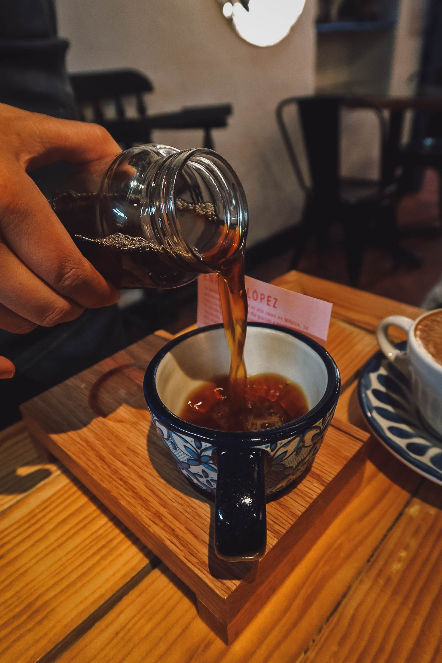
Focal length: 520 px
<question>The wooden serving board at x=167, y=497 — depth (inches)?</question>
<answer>About 9.7 inches.</answer>
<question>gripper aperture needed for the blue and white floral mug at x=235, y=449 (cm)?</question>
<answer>10.0 centimetres, roughly.</answer>
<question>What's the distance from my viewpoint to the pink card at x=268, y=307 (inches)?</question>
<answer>Somewhere near 12.0 inches.</answer>
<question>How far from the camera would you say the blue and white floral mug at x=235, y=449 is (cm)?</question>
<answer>Maybe 20.5 centimetres.</answer>
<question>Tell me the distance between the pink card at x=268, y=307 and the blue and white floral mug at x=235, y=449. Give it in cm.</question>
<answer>11.9 centimetres</answer>
